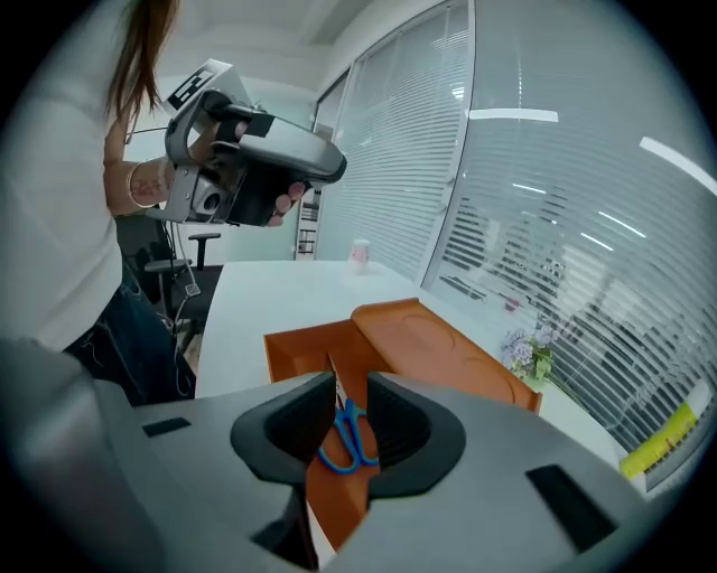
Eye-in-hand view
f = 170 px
The distance from the camera to pixel x=446, y=143 is 42.7 centimetres.
Comparing pixel x=297, y=139 with pixel x=340, y=232, the object at greater depth is pixel x=340, y=232.
The vector from pixel x=297, y=139 to pixel x=354, y=208 has a length of 88.6 centimetres.
Relative to the camera, pixel x=319, y=266 sits at a depth of 53.9 centimetres.
